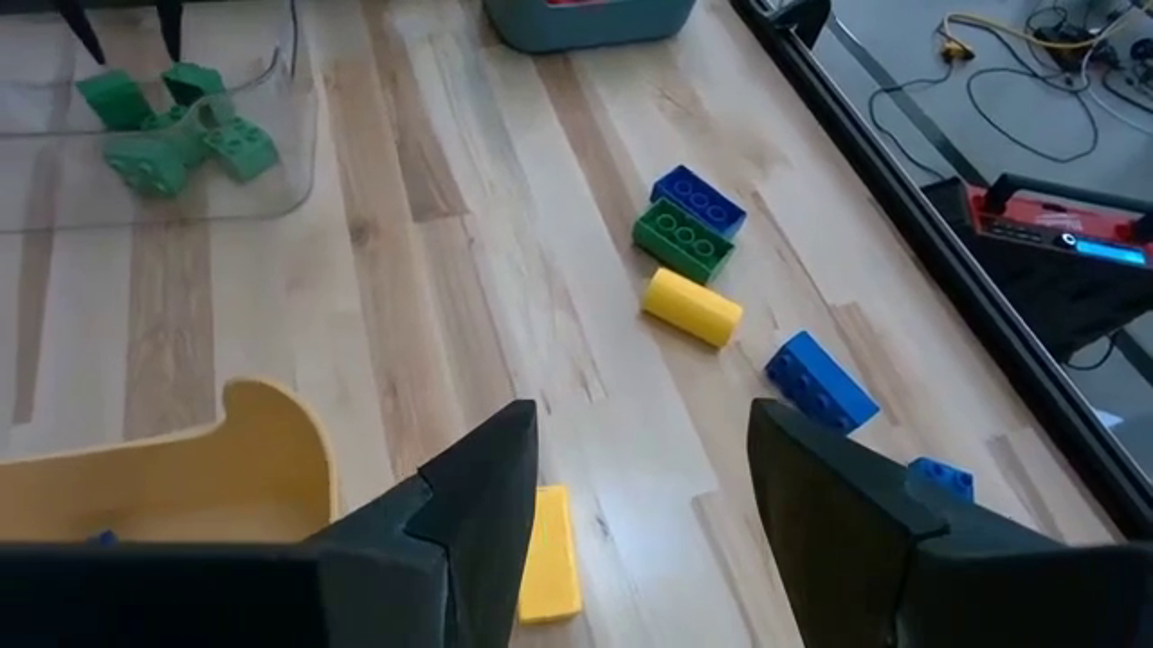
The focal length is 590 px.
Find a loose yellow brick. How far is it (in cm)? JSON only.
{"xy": [548, 551], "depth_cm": 28.0}
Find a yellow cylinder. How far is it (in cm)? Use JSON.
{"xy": [694, 308], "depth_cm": 37.0}
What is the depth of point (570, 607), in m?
0.269
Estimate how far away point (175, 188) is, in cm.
39.0
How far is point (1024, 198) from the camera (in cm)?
114.6
